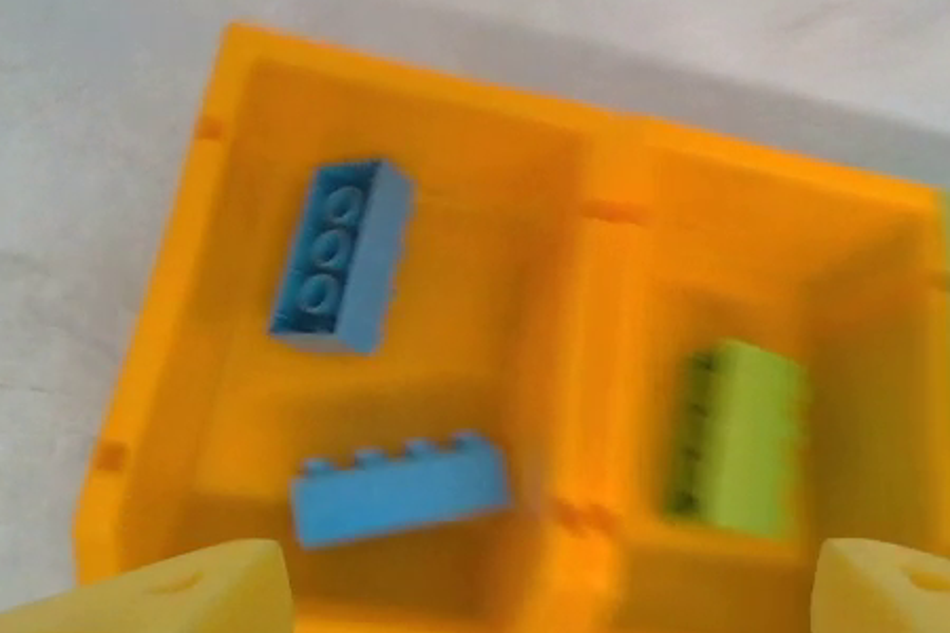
Could you tell me the width of the hollow blue lego located at 334,294? Roughly is fine.
Answer:
~3 cm
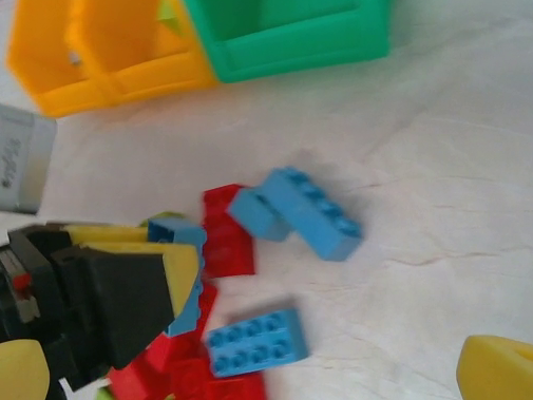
Could you tell me the width of the blue brick located at 250,209? Roughly is fine.
Answer:
~2 cm
